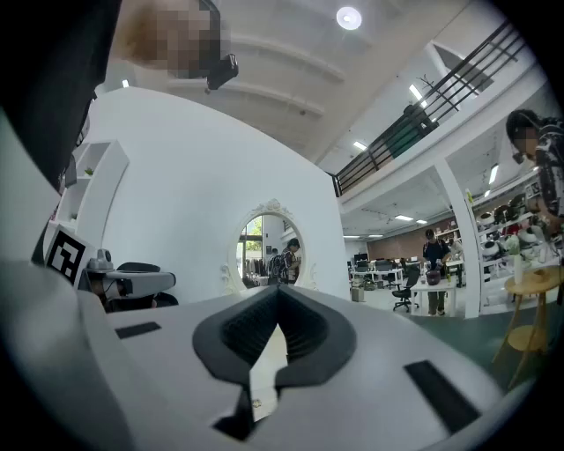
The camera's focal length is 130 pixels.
Pixel (x=323, y=174) vs pixel (x=319, y=270): how much deeper into the scene is the first? Give it in meters.
0.38

How far off is pixel (x=243, y=124) from whoever took this picture? Give it in meters.
1.14

How far are pixel (x=293, y=250) and pixel (x=243, y=124) from each other? Give it in meters.
1.29

Out of pixel (x=292, y=114) and pixel (x=186, y=212), which is closer in?
pixel (x=186, y=212)

Let me know the depth of pixel (x=293, y=250). Give it in meters.
0.94

Between pixel (x=183, y=245) and pixel (x=323, y=174), how far is it? Give it in meters.
1.35

What's the camera depth reading for pixel (x=183, y=245)? Give it in meters.
0.65

What is the true 3D distance from pixel (x=292, y=114) to pixel (x=319, y=270)? Give it in meters.
4.87

